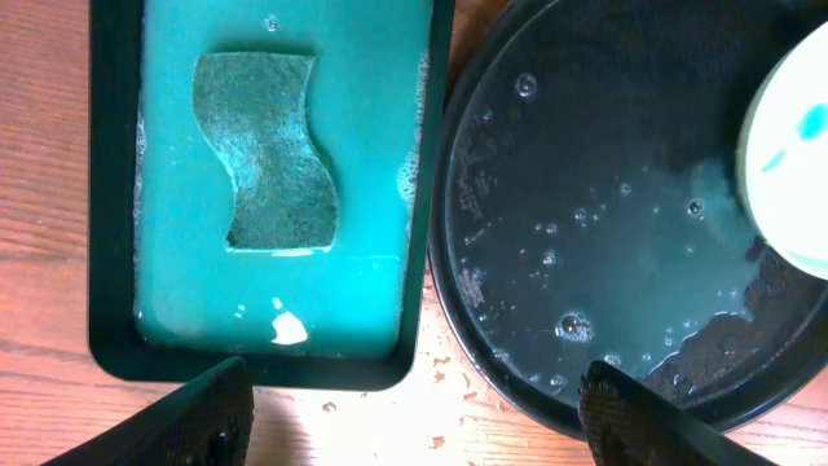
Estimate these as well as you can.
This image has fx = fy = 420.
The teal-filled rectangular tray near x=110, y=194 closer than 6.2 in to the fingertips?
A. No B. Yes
A. No
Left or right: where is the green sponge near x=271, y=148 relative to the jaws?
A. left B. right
A. left
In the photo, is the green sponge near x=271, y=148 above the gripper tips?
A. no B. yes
B. yes
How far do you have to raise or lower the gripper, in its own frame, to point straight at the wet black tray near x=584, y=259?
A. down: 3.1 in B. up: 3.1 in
A. down: 3.1 in
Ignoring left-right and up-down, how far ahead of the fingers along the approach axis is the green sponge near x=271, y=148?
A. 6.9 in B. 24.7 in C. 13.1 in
A. 6.9 in
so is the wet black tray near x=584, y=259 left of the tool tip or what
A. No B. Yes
A. No
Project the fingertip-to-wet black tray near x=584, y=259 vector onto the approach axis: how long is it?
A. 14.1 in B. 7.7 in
B. 7.7 in
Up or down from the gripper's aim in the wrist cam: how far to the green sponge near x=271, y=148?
up: 0.3 in
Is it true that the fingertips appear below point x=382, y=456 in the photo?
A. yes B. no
B. no
